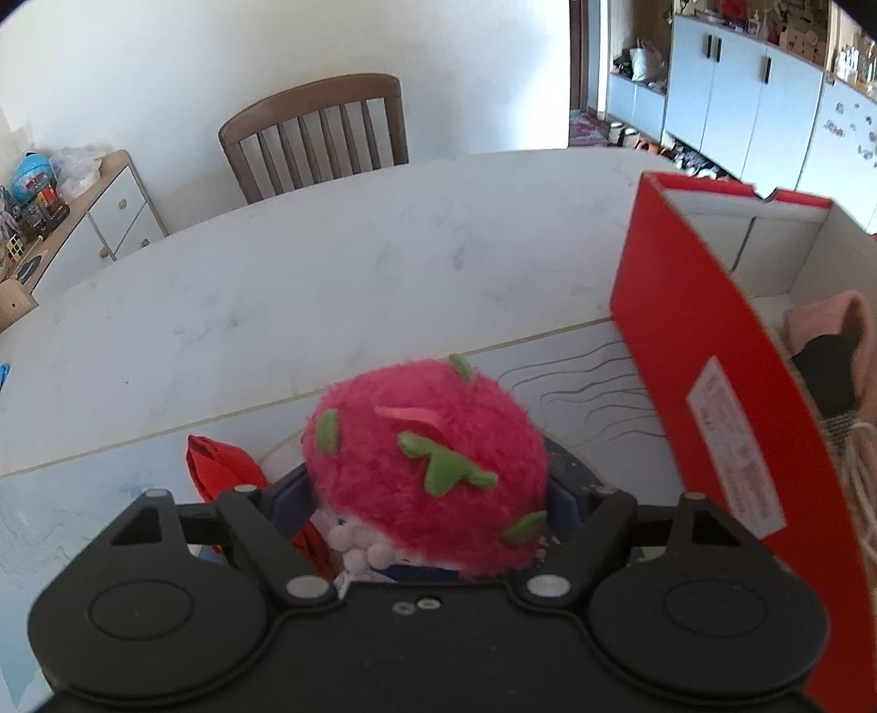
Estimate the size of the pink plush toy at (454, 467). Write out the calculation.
Actual size: about 7.4 cm
Edges: (315, 490), (546, 453)
Size in the image = sqrt((546 - 315)^2 + (490 - 453)^2) = 234 px
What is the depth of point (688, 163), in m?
1.75
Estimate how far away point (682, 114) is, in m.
1.66
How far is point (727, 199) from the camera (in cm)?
18.1
